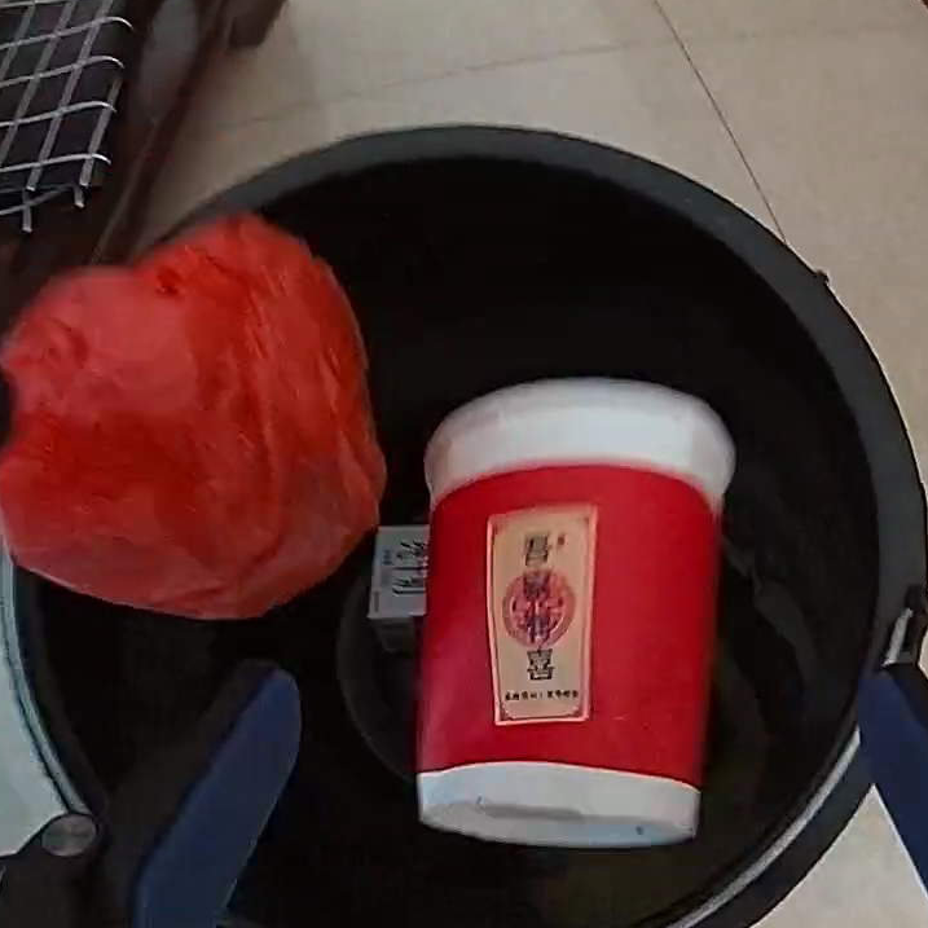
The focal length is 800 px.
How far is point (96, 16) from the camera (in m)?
0.438
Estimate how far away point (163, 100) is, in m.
0.434
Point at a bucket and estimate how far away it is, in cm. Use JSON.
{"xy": [571, 592], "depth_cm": 14.2}
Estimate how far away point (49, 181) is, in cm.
38.6
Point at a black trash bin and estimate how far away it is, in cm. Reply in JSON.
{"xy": [492, 259], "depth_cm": 26.7}
